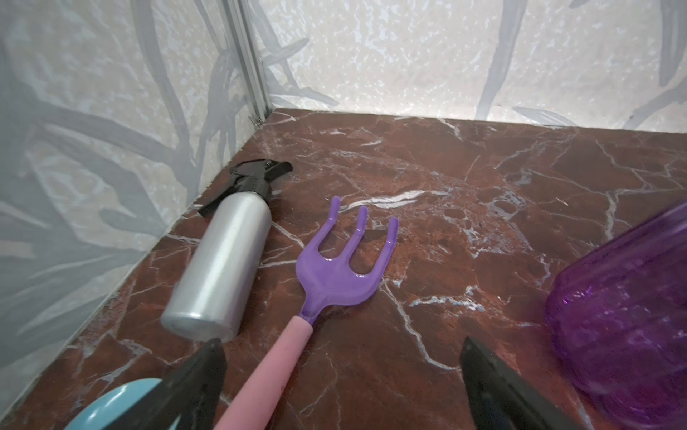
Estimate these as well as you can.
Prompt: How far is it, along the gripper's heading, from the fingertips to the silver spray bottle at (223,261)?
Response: ~8.1 centimeters

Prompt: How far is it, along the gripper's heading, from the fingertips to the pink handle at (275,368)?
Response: ~3.0 centimeters

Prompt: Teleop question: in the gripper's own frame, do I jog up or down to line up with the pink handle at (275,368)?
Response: down

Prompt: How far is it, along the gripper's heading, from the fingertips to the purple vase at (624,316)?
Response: ~2.1 centimeters

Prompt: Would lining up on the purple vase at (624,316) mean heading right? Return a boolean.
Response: true

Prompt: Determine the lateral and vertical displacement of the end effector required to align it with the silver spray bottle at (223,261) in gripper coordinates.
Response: left 8.7 centimeters, down 2.0 centimeters

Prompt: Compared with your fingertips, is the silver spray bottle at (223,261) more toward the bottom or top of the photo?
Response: top

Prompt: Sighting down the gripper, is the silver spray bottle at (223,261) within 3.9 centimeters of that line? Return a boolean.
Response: false

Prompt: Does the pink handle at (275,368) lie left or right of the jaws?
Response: left

